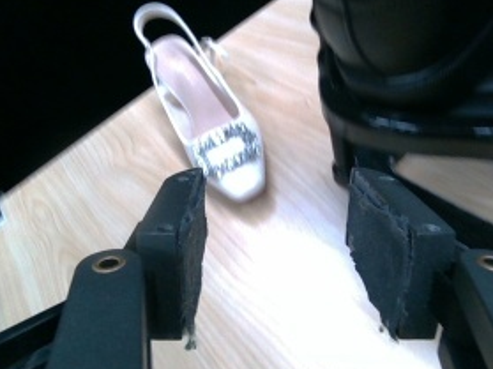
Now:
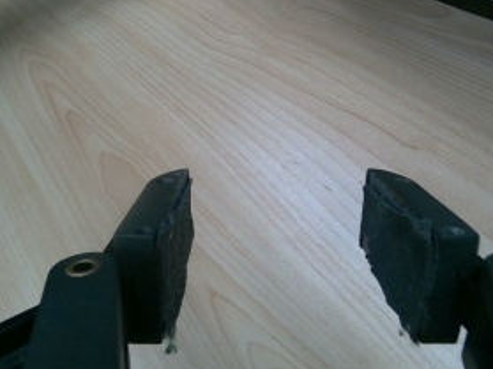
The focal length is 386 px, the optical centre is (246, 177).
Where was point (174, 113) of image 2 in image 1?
[204, 360]
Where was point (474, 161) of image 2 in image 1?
out of view
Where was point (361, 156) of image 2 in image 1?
out of view
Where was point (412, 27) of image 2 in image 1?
hidden
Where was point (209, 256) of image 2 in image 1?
out of view
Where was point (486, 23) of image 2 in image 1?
out of view
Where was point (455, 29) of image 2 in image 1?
hidden
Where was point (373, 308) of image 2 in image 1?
out of view
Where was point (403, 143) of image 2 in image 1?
out of view
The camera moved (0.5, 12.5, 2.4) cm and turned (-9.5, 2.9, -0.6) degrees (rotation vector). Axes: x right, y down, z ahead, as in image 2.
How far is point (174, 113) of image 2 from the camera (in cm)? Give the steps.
In image 1: (204, 360)
Lens distortion: small
With the camera's turn undone = (204, 360) rotated by (9.5, -2.9, 0.6) degrees = (186, 287)
Parallax in y = 287 - 113 = 174 px
Pixels from centre = 287 - 177 = 110 px
Depth = (focal length * move down - pixels from centre * move ahead) / parallax = (386 * 12.5 - 110 * 2.4) / 174 = (4825 - 264) / 174 = 4561 / 174 = 26.2 cm
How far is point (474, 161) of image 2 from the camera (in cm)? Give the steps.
In image 1: out of view, so can't triangulate
Depth by eye ~ 19.0 cm
